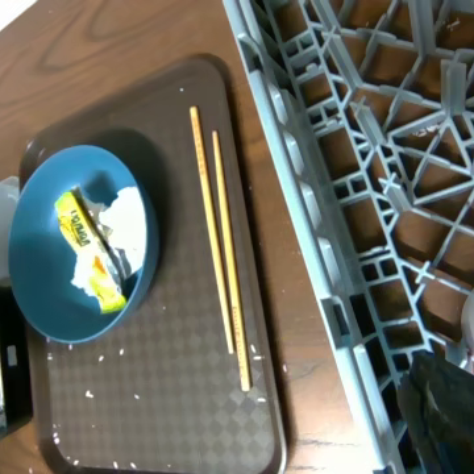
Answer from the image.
Question: how far sideways is the tray at pixel (169,420) from the tool tip
(in millimetres)
Answer: Left: 25 mm

Question: how far ahead of the gripper tips is the tray at pixel (169,420) along its axis
(in millimetres)
Answer: ~226 mm

